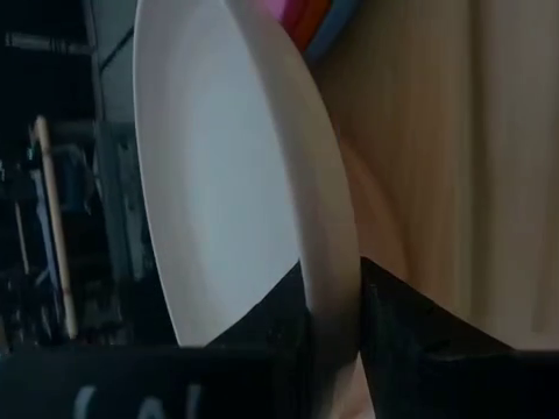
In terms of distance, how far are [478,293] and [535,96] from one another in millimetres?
93

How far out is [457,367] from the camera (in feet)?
0.16

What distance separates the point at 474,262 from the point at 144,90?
0.19 metres

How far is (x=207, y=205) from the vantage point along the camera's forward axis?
0.643 ft

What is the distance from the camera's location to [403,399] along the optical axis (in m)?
0.07

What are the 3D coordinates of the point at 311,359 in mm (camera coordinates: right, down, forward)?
(7, 31, 76)

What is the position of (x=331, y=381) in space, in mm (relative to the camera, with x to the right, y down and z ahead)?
(11, 37, 80)

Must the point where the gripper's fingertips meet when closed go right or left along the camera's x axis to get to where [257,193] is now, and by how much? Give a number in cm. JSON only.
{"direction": "left", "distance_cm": 2.6}

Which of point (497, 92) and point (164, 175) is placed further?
point (164, 175)

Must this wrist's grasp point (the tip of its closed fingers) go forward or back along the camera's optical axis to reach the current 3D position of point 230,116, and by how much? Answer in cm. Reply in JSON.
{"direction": "forward", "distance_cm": 6.1}

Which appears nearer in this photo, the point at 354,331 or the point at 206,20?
the point at 354,331

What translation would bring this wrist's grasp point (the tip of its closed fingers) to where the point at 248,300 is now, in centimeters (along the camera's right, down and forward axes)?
(-3.1, 2.0, 5.7)

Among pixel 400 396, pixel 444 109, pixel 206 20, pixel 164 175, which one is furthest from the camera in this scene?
pixel 164 175

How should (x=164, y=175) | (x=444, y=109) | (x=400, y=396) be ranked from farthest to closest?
(x=164, y=175), (x=444, y=109), (x=400, y=396)

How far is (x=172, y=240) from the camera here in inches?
8.65

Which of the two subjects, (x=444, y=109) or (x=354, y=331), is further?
(x=444, y=109)

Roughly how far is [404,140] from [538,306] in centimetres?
10.3

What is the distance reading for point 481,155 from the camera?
16.8 centimetres

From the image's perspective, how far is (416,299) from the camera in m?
0.08

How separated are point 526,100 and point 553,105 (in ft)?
0.04

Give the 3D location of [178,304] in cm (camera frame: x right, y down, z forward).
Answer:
(-5.6, 5.3, 21.3)

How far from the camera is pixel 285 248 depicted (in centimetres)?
13.8

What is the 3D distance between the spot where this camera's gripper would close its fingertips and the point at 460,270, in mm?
104

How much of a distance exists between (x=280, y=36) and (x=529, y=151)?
12.2 centimetres

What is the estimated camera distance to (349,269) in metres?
0.08

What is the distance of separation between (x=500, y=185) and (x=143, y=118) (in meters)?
0.19

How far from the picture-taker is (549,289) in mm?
150
